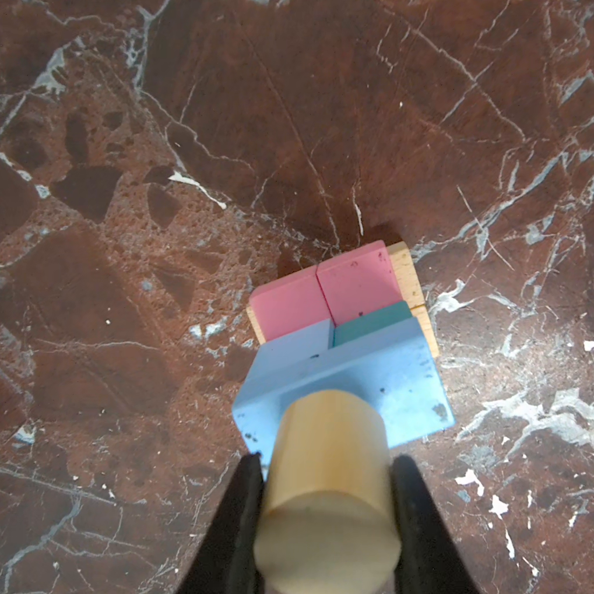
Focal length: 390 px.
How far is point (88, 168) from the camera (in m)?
0.17
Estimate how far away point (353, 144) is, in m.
0.17
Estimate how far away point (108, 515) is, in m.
0.21
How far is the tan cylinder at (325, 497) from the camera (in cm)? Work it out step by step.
Physical size ≈ 2.6 cm
Edges: (266, 486), (393, 511)
Size in the image = sqrt((393 - 266)^2 + (511 - 486)^2) = 129 px
Distance = focal length * physical size / size in the image = 390 * 2.6 / 129 = 7.9 cm
